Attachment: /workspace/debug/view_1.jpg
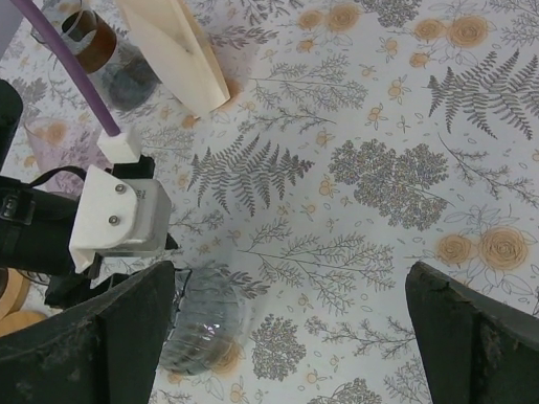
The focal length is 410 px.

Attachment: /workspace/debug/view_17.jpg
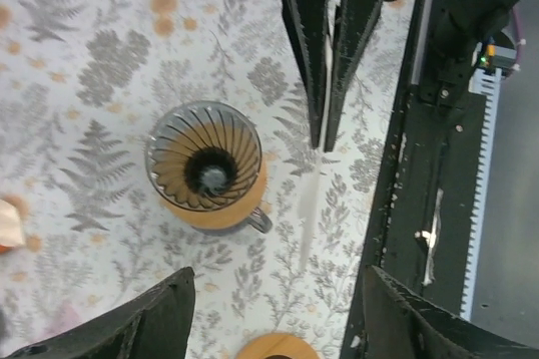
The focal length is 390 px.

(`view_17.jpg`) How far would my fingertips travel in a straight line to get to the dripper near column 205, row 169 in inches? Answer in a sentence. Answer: The dripper near column 205, row 169 is located 12 in from the end effector's fingertips.
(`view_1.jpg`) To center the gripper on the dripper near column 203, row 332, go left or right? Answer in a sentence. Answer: The dripper near column 203, row 332 lies to the gripper's left.
